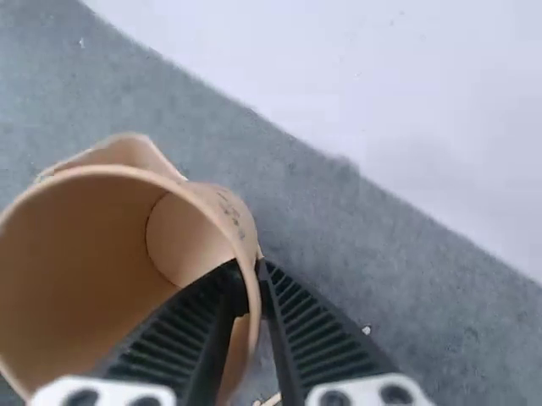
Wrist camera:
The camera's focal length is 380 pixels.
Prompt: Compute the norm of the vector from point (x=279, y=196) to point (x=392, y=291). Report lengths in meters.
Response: 0.147 meters

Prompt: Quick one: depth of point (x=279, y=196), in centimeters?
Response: 40.4 centimeters

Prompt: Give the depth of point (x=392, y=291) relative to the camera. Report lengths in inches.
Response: 14.9 inches

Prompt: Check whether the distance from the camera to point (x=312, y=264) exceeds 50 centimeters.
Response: No

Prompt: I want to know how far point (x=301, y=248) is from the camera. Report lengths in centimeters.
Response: 38.4 centimeters

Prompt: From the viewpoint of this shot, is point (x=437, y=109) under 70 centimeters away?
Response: Yes

